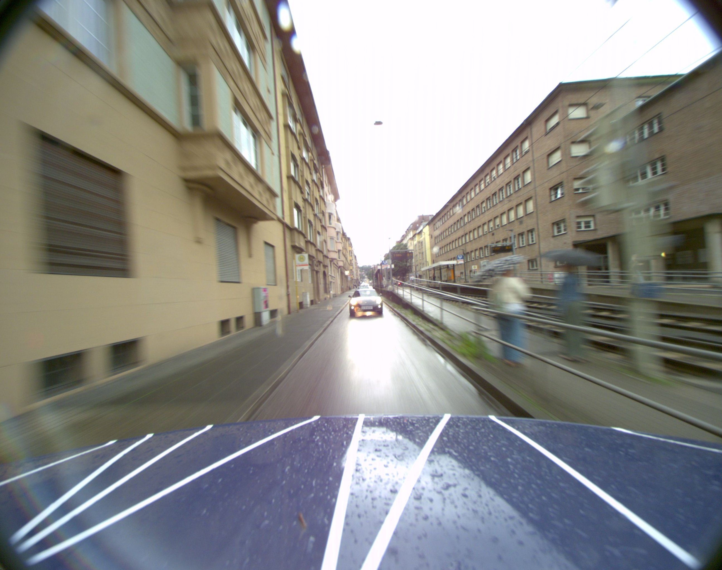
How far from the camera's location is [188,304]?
244 inches

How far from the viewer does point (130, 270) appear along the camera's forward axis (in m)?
4.73

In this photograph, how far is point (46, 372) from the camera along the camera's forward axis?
3385 mm

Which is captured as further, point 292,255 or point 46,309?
point 292,255

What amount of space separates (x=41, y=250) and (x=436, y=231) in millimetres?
65023

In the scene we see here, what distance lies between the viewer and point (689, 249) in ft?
59.3

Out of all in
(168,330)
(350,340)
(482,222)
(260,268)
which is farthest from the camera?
(482,222)

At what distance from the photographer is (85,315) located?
391 centimetres

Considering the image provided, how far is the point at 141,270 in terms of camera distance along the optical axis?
4.95 metres

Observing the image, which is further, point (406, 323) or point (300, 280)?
point (300, 280)

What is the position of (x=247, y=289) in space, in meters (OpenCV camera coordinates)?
(-4.24, 0.07, 9.34)

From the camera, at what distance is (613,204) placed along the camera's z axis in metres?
3.27

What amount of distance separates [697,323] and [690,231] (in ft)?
59.4

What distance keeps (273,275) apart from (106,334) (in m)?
8.31

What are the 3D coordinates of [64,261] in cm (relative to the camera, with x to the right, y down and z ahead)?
(-437, -39, 371)

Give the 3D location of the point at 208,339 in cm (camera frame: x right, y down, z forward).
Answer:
(-417, 142, 687)

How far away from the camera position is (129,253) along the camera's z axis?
4.73 metres

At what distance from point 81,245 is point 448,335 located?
24.8 feet

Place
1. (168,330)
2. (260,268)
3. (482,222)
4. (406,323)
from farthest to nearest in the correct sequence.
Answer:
(482,222), (260,268), (406,323), (168,330)

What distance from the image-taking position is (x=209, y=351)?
654cm

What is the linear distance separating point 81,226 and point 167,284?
1838 mm

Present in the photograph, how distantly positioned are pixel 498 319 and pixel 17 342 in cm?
648

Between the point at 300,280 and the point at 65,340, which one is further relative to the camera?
the point at 300,280
